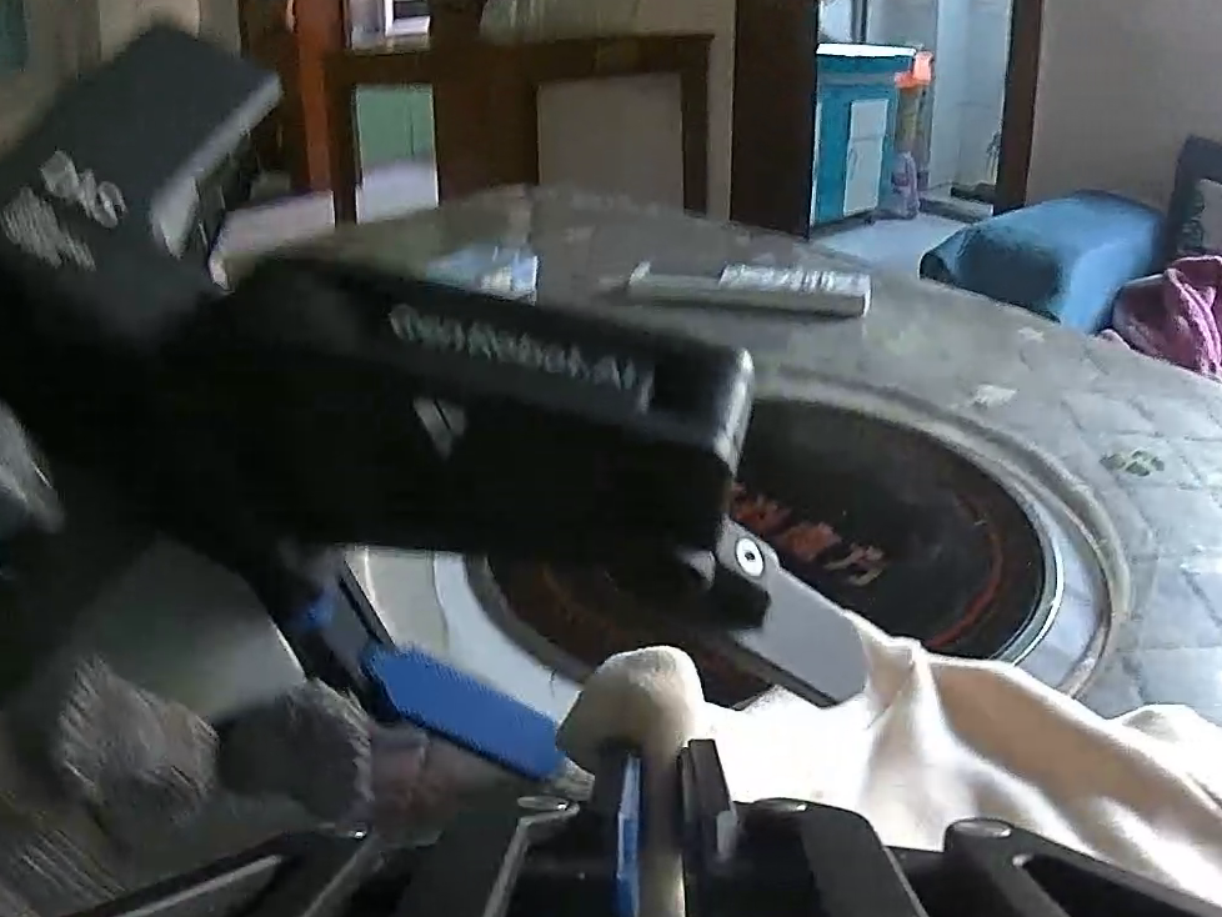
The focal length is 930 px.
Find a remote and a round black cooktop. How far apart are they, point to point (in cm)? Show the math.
Remote: pixel (782, 289), depth ≈ 59.4 cm
Round black cooktop: pixel (887, 520), depth ≈ 38.8 cm
Offset in the image plane ≈ 15.7 cm
Depth offset = 59.4 - 38.8 = 20.6 cm
Straight-line distance = √(offset in the image plane² + depth offset²) = √(15.7² + 20.6²) = 25.9 cm
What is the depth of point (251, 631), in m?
0.17
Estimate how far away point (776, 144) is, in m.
2.52
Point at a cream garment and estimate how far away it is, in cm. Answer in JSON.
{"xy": [942, 740], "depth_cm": 24.7}
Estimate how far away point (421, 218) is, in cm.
82.3
